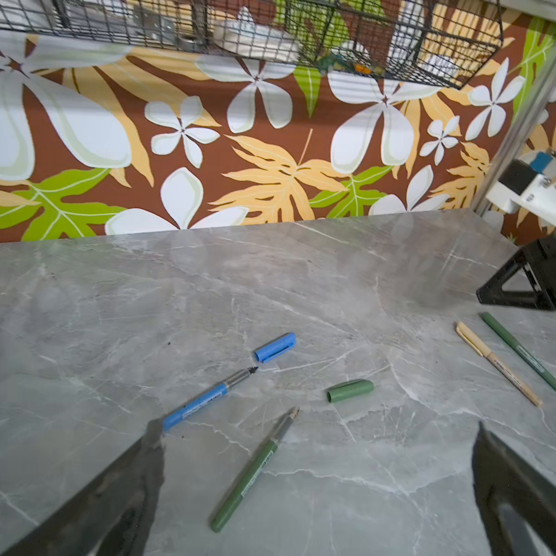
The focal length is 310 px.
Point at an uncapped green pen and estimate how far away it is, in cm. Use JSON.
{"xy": [254, 469], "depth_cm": 29.2}
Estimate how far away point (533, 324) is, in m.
0.527
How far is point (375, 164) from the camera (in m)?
0.627
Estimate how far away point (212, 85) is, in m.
0.432
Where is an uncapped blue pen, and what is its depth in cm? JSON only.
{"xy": [209, 398], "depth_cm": 33.0}
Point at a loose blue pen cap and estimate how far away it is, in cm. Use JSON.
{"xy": [275, 347], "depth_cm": 38.9}
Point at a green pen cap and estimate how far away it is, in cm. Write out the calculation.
Location: (350, 390)
Endpoints: (326, 396), (372, 382)
Size in pixels = sqrt((372 - 326)**2 + (396 - 382)**2) = 48 px
True size ~ 6.0 cm
Depth = focal length * true size / size in pixels = 310 * 6.0 / 48 = 38.8 cm
